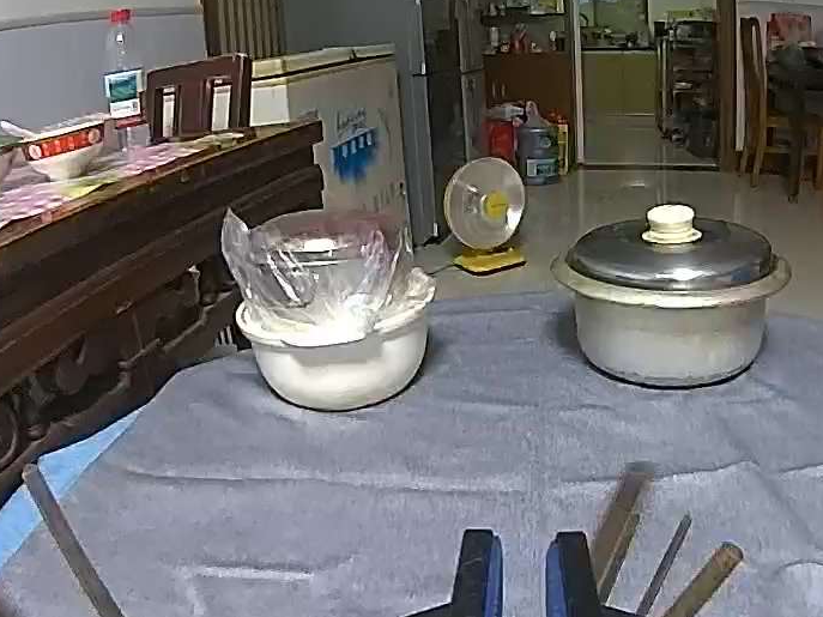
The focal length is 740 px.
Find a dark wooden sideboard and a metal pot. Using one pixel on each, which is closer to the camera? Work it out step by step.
Dark wooden sideboard: at (11, 349), depth ≈ 50.6 cm
Metal pot: at (670, 295), depth ≈ 59.3 cm
Compare the depths: 50.6 < 59.3
Answer: dark wooden sideboard
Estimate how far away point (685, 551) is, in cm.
44.8
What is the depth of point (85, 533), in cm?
47.1
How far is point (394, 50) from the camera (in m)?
2.839
